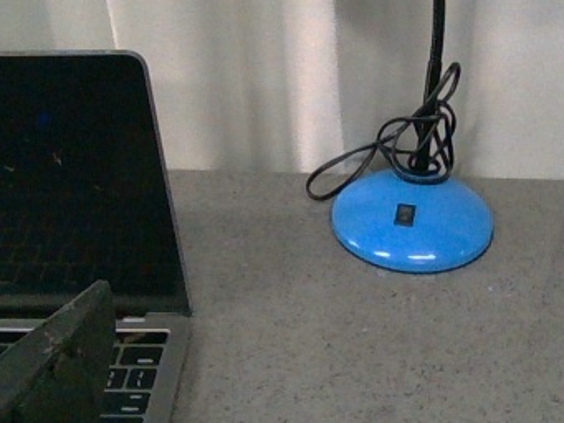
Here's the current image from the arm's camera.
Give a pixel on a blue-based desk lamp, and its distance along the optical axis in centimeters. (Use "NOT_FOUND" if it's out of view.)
(415, 220), 53 cm

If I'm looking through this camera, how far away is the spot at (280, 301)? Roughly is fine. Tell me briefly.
Somewhere near 50 cm.

